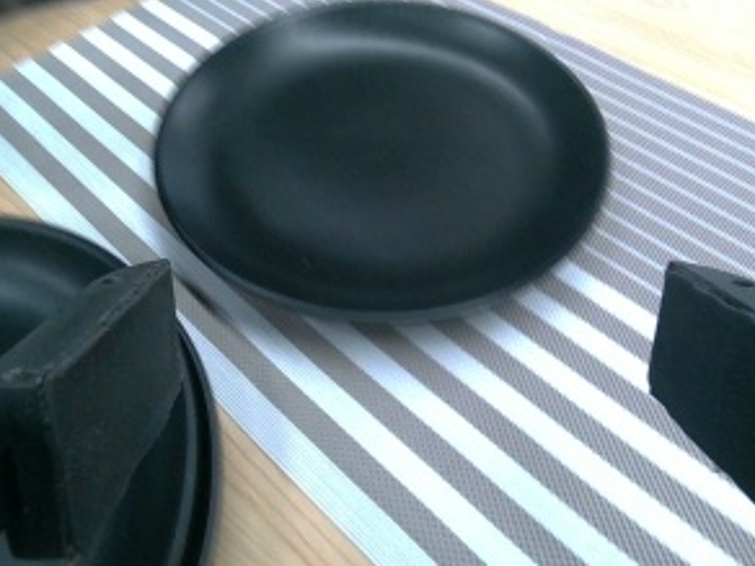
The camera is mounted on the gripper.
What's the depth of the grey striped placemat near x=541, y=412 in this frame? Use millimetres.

214 millimetres.

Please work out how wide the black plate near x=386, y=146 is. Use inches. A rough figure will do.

8 inches.

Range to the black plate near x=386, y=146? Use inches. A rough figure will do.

11 inches.

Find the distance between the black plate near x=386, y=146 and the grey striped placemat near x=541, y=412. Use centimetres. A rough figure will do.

15 centimetres.

